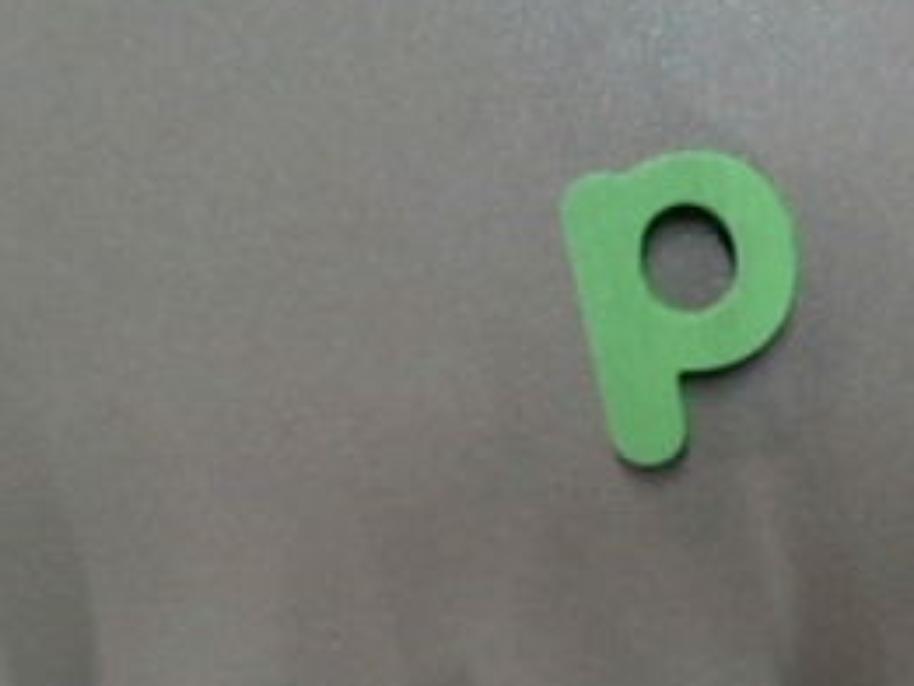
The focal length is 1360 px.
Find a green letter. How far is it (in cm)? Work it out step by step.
Position in the image: (646, 344)
Edge pixels: (585, 327), (797, 279)
Size in the image = sqrt((797 - 585)^2 + (327 - 279)^2) = 217 px
Real size: about 2.4 cm
Distance from the camera = focal length * real size / size in the image = 1360 * 2.4 / 217 = 15.0 cm
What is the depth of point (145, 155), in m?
0.160
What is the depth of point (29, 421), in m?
0.163
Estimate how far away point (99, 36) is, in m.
0.159
